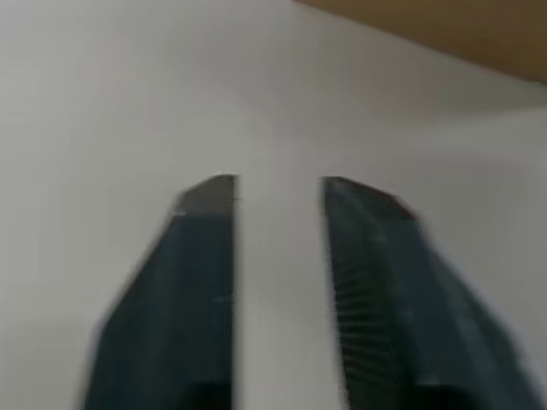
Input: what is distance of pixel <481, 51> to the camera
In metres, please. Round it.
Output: 0.17m
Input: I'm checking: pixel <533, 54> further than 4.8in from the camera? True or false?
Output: True
